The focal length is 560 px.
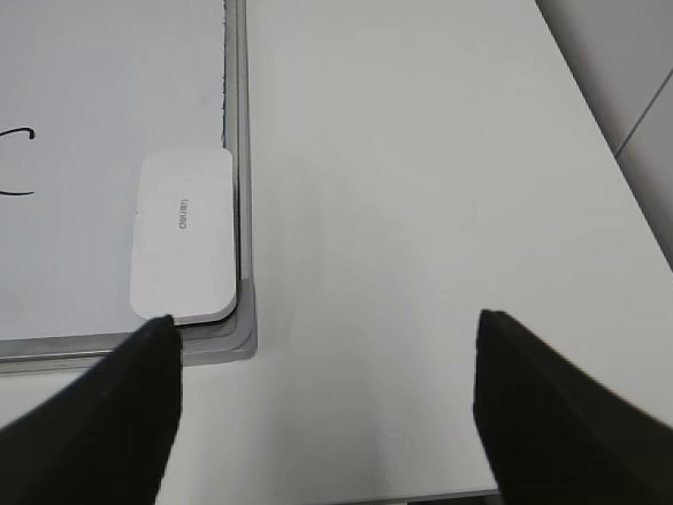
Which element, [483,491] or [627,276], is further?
[627,276]

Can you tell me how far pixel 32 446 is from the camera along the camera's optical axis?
0.07 meters

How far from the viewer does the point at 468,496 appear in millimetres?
301

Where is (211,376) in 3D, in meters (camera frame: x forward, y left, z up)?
(0.331, 0.073, -0.072)

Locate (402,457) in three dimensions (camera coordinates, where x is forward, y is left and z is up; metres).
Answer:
(0.310, -0.035, -0.110)

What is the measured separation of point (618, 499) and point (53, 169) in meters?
0.42

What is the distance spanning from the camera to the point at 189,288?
32.2cm

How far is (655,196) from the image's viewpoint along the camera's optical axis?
1.408ft

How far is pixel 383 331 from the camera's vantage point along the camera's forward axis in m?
0.35

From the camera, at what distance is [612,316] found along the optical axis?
0.36 metres

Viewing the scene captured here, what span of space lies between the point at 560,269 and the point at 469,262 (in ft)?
0.20

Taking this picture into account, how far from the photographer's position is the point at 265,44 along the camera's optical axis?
19.99 inches

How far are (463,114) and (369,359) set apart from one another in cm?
23.5

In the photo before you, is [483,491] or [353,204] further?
[353,204]

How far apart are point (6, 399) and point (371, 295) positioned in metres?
0.22

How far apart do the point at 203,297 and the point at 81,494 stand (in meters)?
0.25

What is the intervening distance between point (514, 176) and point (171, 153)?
0.829ft

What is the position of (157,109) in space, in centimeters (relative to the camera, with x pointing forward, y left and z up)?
(44.1, 14.1, 11.2)

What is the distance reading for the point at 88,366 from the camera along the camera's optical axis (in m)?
0.33

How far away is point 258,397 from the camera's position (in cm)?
32.5

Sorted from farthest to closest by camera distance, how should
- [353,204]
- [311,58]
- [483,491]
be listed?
[311,58]
[353,204]
[483,491]

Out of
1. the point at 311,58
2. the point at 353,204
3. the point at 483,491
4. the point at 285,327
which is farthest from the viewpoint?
the point at 311,58

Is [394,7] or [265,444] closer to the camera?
[265,444]
